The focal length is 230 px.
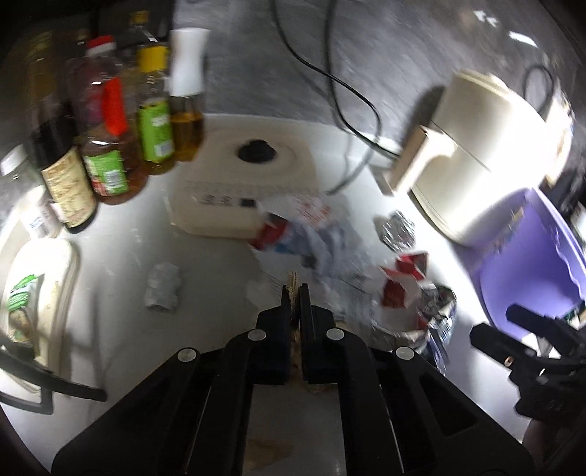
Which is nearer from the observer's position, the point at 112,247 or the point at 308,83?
the point at 112,247

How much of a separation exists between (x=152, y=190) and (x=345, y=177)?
0.300m

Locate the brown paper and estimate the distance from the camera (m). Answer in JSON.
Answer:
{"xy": [293, 289], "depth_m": 0.116}

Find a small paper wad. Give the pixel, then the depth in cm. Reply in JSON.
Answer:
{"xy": [163, 287], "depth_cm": 16.2}

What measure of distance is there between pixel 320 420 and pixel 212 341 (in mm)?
107

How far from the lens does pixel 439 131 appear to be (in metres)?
0.279

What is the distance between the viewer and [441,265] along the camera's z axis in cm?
26.5

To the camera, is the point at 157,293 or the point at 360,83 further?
the point at 360,83

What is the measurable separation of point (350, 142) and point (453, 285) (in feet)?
0.998

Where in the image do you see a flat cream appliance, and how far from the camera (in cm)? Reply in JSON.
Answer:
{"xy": [245, 183], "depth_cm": 25.5}

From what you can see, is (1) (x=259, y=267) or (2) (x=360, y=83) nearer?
(1) (x=259, y=267)

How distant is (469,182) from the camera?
0.237m

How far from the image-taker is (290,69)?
0.291 m

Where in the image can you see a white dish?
(37, 293)

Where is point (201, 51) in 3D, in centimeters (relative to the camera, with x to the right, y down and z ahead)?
(-12.2, -24.7, 20.8)

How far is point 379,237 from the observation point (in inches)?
10.93

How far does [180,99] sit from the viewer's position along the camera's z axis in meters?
0.245

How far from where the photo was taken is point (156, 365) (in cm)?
13.4

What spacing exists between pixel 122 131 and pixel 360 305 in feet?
1.018

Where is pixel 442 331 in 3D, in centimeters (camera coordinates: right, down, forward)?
(13.6, 8.6, 15.7)

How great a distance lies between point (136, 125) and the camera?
0.209 meters
